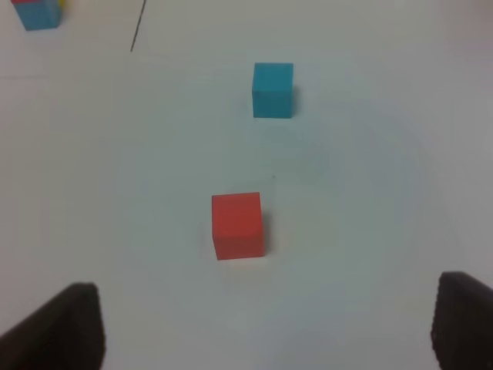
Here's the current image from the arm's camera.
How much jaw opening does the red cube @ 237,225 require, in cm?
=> approximately 4.0cm
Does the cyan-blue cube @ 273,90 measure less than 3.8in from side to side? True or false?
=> true
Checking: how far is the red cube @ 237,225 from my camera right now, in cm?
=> approximately 36.5cm
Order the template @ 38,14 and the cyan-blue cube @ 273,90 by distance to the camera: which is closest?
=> the cyan-blue cube
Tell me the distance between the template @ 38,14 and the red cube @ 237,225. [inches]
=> approximately 16.5in
